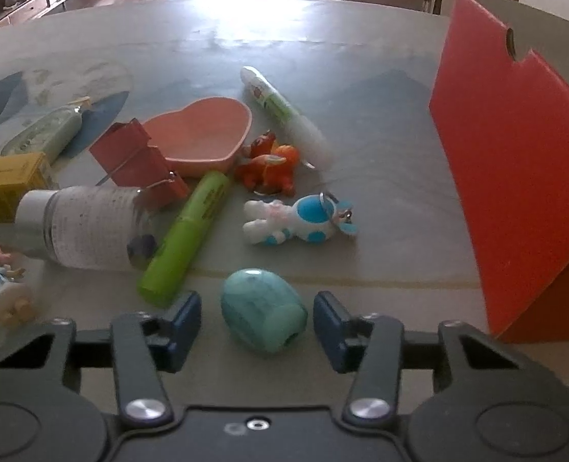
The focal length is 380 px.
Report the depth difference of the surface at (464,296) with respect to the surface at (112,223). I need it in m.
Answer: 0.024 m
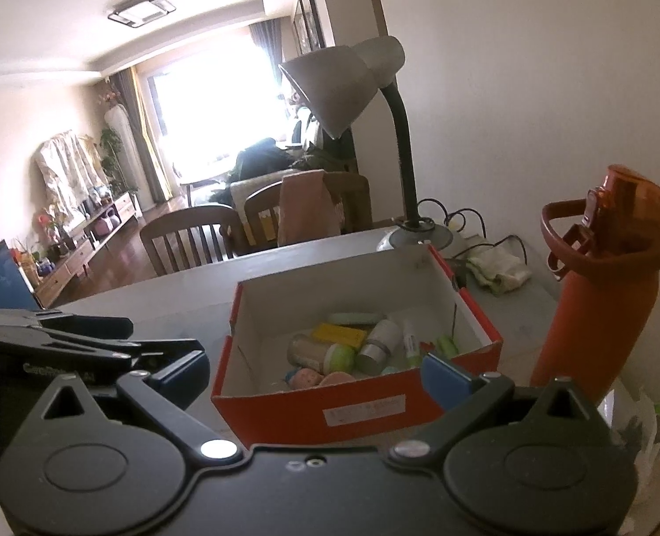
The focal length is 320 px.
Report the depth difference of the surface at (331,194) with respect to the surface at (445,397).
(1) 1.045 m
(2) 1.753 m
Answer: (1) 1.045 m
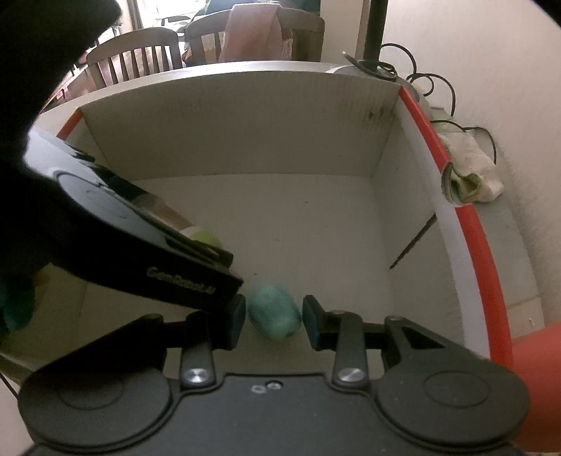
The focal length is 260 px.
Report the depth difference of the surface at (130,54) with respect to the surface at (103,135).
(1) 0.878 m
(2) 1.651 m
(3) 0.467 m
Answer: (3) 0.467 m
